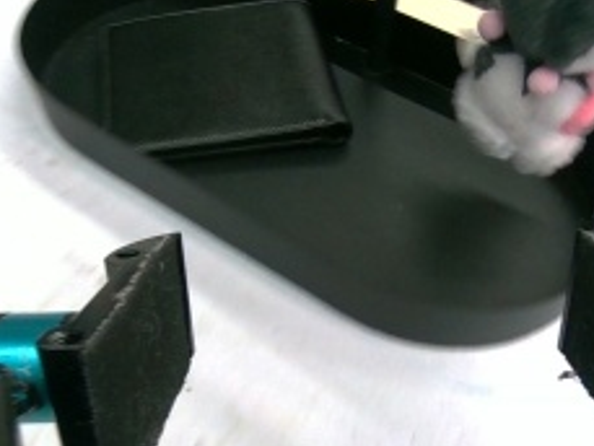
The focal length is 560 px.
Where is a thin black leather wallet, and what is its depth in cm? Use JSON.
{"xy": [219, 86], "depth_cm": 26.8}
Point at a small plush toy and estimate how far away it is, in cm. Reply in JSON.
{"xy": [558, 35], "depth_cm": 18.7}
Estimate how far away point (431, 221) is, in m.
0.247
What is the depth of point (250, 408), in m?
0.197
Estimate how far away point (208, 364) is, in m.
0.205
